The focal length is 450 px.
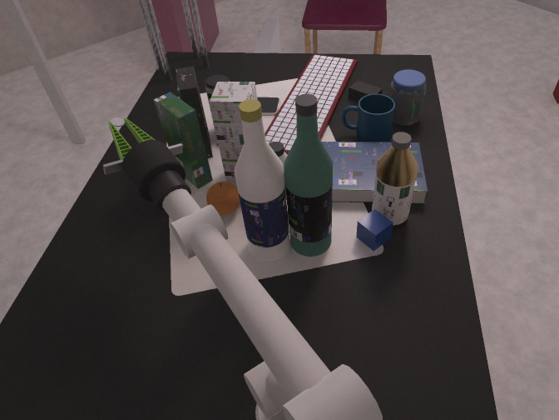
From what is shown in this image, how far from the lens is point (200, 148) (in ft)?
2.92

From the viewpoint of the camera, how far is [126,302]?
0.77m

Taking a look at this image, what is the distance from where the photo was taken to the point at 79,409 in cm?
65.3

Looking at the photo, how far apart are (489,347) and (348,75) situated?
1.07 meters

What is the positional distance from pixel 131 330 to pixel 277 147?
1.324 ft

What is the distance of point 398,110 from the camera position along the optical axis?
1.02m

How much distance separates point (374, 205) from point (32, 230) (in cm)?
183.0

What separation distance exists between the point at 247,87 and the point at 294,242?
29.2cm

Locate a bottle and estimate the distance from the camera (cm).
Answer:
(395, 181), 74.4 cm

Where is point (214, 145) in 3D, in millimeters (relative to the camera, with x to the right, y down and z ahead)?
(-150, -149, 1045)

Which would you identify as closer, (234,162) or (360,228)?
(360,228)

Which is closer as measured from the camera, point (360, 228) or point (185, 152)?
point (360, 228)

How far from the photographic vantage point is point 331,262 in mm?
795

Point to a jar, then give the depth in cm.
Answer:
(408, 96), 98.2 cm

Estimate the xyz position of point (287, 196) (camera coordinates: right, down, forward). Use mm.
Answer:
(13, -22, 731)

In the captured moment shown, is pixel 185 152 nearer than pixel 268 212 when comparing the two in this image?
No

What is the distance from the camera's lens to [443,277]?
757 mm

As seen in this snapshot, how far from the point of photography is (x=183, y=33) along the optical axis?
264.3 centimetres

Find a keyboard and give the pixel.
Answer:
(319,82)

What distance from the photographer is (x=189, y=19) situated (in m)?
1.25
